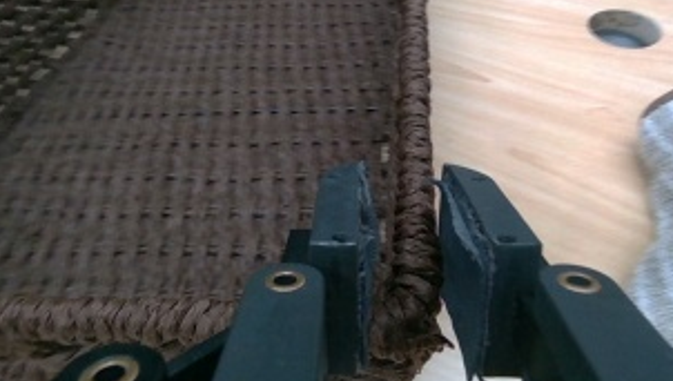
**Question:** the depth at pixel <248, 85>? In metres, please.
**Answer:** 0.307 metres

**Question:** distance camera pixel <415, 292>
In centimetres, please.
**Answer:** 9.0 centimetres

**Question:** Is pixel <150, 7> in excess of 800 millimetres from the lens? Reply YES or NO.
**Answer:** NO

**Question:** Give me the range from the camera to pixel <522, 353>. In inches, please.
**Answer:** 2.9 inches

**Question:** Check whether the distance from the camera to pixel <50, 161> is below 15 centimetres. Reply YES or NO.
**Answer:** NO

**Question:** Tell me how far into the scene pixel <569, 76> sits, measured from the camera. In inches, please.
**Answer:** 12.2 inches

